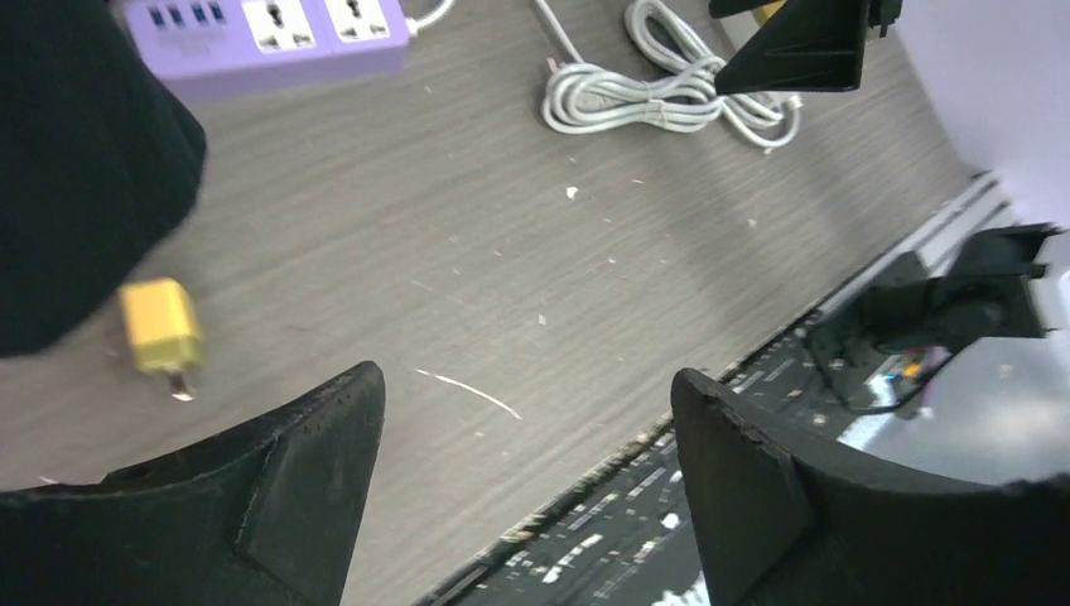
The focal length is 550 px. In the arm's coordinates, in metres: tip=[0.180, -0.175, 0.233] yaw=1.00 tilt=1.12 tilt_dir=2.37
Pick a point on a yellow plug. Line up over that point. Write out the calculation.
Yellow plug: pixel (160, 326)
Spot straight below the gripper: (397, 401)
Error right in the image ≈ -0.126 m
Error up in the image ≈ 0.034 m
Image right, in the arm's axes = (cos(yaw), sin(yaw)) = (cos(1.00), sin(1.00)) = (0.540, 0.841)
Image up, in the arm's axes = (-sin(yaw), cos(yaw)) = (-0.841, 0.540)
Move = error right × image right + error up × image up = -0.126 × (0.540, 0.841) + 0.034 × (-0.841, 0.540) = (-0.097, -0.088) m
Goal = tip + move = (0.180, -0.175) + (-0.097, -0.088) = (0.083, -0.263) m
Length of the move = √((-0.097)² + (-0.088)²) = 0.131 m
Already lined up (within 0.02 m)? 0.131 ≥ 0.02, so no
